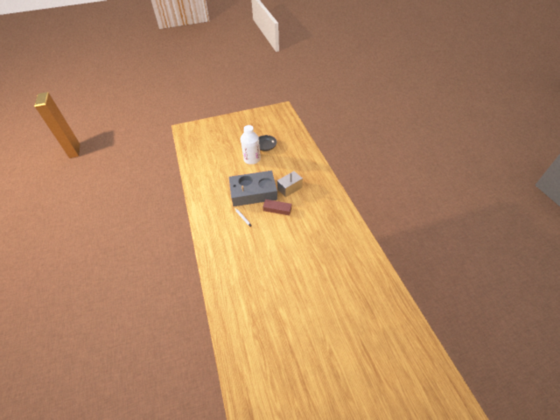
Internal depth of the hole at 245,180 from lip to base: 0.021 metres
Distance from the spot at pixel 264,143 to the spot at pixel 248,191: 0.282 metres
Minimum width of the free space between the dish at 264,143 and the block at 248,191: 0.135 metres
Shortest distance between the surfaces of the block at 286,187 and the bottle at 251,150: 0.152 metres
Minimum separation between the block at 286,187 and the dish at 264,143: 0.166 metres
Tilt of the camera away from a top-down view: 40 deg
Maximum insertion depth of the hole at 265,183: 0.008 metres
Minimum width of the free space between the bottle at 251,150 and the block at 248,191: 0.090 metres
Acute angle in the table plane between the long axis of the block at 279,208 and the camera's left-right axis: 14 deg
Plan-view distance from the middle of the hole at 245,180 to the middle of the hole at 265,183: 0.067 metres
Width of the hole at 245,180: 0.047 metres
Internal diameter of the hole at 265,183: 0.048 metres
